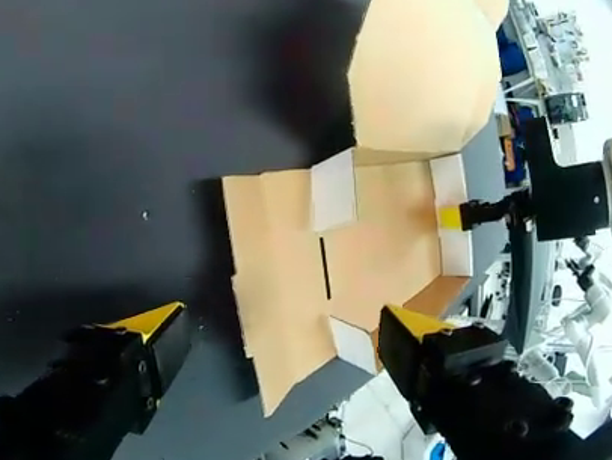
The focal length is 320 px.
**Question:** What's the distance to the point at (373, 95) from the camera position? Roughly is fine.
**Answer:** About 16 centimeters

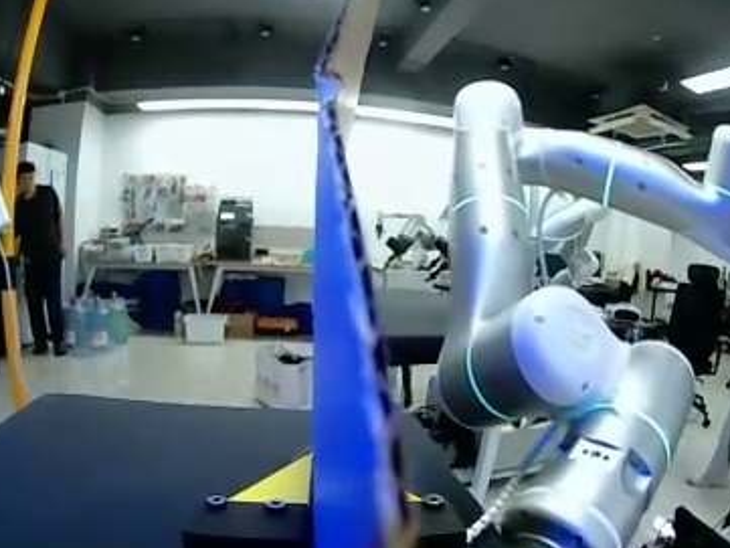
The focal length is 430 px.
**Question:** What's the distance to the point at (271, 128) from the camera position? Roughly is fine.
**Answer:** About 463 centimeters

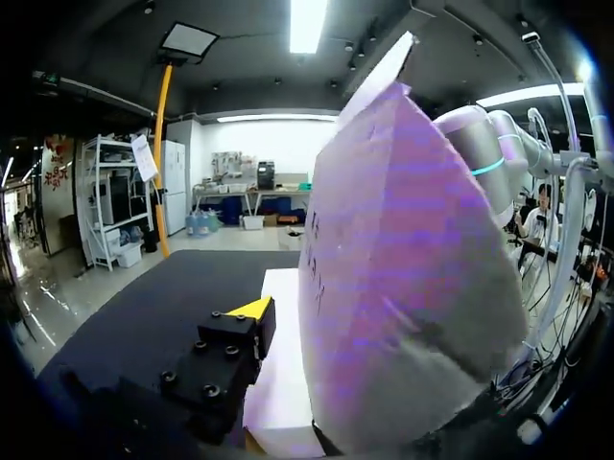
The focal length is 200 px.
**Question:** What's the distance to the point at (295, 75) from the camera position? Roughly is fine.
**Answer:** About 346 centimeters

